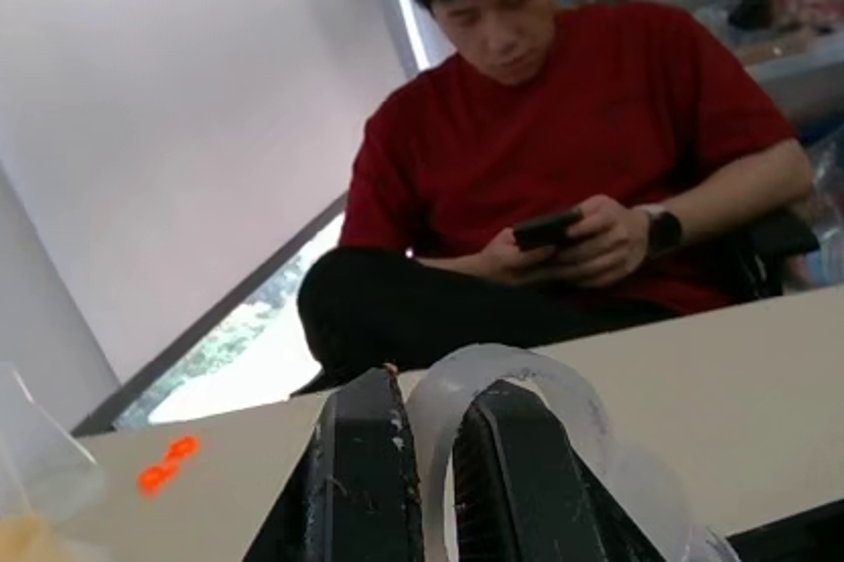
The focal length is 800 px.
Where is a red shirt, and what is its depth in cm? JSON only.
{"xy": [640, 106], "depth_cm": 101.7}
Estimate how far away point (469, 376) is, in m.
0.10
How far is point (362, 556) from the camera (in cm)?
6.4
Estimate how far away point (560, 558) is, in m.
0.07
